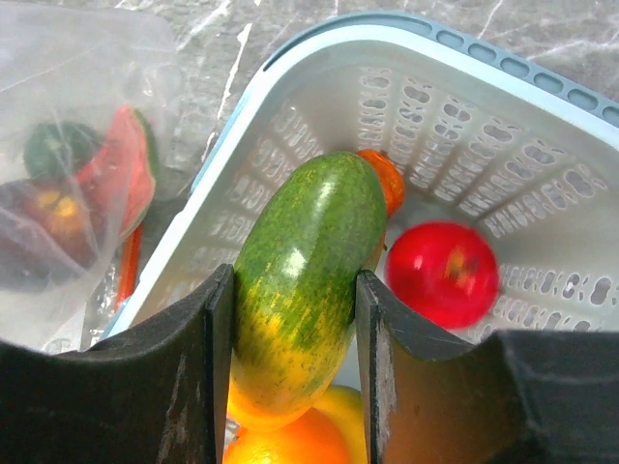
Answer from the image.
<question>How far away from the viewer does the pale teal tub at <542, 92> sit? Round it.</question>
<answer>~0.15 m</answer>
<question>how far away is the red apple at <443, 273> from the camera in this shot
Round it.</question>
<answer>~0.25 m</answer>
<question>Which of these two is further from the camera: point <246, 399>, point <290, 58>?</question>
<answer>Point <290, 58></answer>
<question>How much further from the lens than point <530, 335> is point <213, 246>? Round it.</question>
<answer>~0.17 m</answer>
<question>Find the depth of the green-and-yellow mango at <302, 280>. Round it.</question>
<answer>~0.13 m</answer>
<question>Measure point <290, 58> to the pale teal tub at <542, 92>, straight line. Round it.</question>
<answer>~0.11 m</answer>
